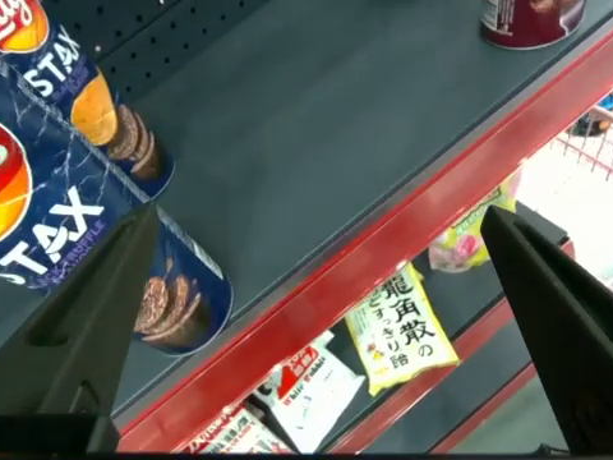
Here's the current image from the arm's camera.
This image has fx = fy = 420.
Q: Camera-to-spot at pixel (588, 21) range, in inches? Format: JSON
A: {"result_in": 11.4}
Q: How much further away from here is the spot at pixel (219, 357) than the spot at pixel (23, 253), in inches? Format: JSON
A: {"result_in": 3.8}
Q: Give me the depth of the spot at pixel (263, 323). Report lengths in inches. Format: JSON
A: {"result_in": 10.2}
